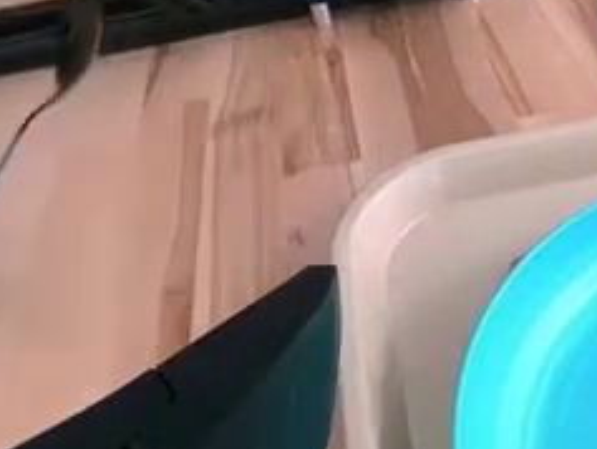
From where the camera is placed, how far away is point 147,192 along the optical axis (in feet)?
1.522

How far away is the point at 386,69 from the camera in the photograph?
505 mm

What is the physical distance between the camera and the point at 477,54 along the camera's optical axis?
0.494 metres

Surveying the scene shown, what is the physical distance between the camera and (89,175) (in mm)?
488

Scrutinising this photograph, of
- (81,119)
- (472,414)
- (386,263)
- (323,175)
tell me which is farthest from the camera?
(81,119)

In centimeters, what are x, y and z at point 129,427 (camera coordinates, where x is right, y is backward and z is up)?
(-1.2, -6.7, -1.5)

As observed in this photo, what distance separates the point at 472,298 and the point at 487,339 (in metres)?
0.060

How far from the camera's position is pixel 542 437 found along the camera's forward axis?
28.4 cm

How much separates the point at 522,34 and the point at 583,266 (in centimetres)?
23.3

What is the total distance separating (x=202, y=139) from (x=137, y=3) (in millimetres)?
168

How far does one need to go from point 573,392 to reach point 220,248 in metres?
0.191

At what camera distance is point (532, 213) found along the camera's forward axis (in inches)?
14.86

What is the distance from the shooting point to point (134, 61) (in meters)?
0.578

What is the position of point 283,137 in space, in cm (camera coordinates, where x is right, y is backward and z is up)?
(-0.7, -47.4, 5.0)

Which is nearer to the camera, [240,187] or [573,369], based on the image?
[573,369]

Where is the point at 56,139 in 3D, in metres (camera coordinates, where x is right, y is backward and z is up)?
(-0.142, -0.524, 0.052)

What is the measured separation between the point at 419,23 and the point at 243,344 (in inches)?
19.06

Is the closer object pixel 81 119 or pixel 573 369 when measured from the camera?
pixel 573 369

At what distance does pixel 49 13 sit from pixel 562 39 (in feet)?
1.220

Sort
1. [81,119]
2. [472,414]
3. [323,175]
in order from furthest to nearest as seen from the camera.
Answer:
[81,119] → [323,175] → [472,414]

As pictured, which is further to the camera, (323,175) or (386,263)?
(323,175)

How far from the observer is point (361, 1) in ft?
1.859

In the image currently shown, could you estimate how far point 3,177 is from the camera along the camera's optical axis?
1.658ft
